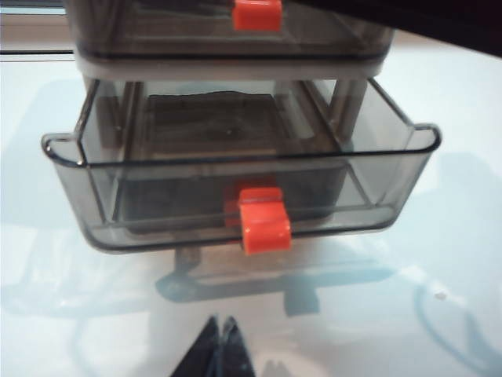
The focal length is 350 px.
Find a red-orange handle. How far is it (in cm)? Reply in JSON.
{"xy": [263, 224], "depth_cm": 11.8}
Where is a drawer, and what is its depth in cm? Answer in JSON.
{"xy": [235, 71], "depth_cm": 14.2}
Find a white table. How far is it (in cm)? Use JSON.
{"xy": [455, 236], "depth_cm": 23.9}
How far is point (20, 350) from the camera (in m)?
0.160
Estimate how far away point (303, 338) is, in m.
0.176
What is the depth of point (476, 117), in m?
0.380
